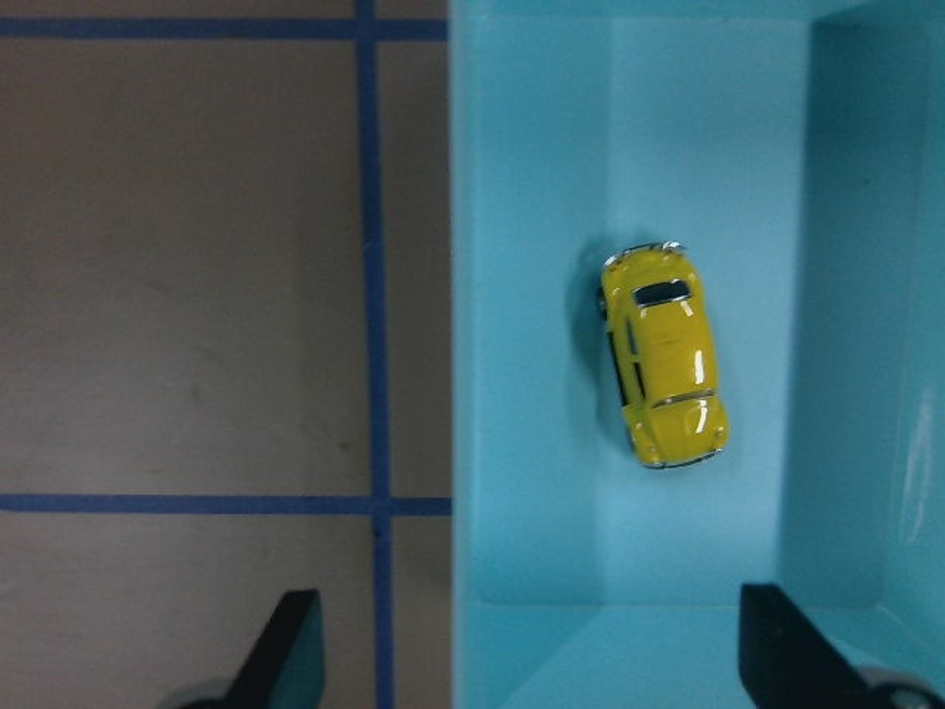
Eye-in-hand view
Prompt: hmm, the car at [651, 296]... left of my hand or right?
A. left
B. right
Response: B.

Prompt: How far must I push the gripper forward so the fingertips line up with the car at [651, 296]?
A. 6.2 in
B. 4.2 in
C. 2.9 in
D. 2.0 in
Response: A.

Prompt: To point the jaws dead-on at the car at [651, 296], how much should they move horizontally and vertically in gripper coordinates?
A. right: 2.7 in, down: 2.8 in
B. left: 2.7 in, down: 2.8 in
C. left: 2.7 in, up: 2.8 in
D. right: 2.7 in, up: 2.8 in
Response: D.

